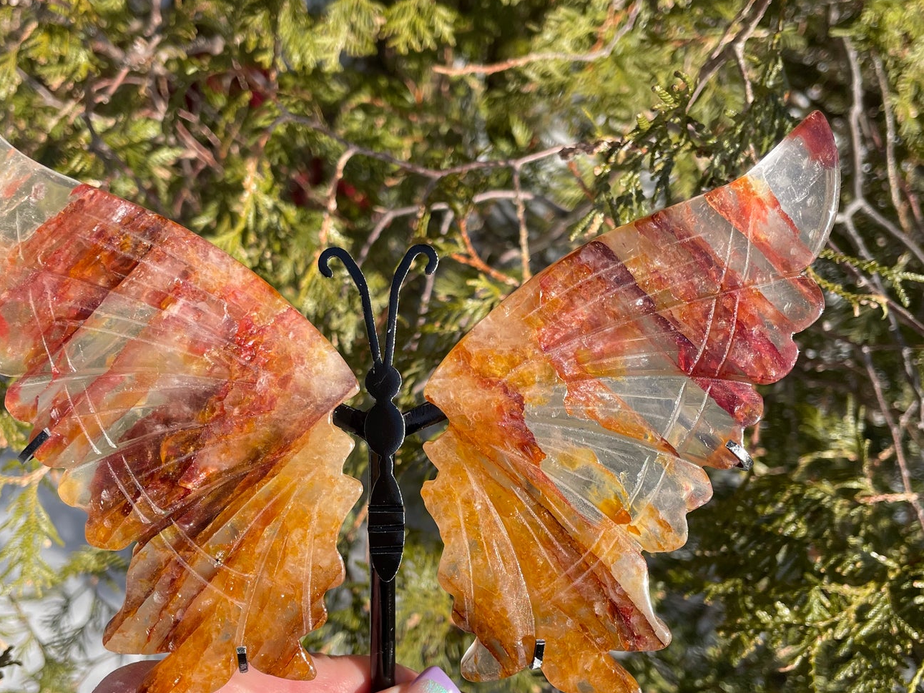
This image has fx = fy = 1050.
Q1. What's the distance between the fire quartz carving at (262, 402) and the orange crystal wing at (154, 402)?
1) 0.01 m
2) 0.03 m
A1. 2

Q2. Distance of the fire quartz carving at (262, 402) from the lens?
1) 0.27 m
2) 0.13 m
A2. 1

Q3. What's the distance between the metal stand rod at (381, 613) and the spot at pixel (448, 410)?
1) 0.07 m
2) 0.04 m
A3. 1

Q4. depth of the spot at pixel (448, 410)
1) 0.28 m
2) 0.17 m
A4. 1

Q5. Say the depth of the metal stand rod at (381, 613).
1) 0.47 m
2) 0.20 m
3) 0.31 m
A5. 3

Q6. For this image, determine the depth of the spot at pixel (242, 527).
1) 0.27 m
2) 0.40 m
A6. 1

